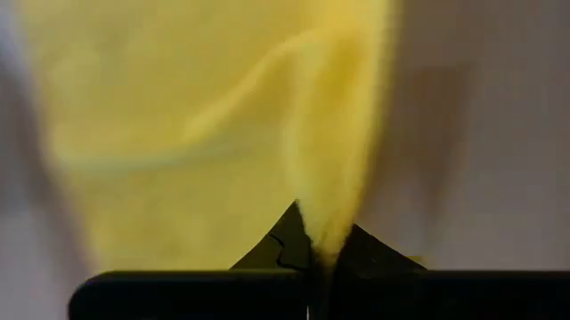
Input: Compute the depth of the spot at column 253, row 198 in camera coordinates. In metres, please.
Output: Around 0.191 metres.
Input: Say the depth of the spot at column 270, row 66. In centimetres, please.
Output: The spot at column 270, row 66 sits about 17.6 centimetres away.
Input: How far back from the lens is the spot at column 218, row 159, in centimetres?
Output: Depth: 19.0 centimetres.
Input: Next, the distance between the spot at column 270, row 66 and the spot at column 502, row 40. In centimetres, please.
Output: Around 13.3 centimetres.
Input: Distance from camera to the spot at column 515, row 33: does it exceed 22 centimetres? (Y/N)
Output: N
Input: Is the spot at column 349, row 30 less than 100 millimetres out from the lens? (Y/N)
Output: N
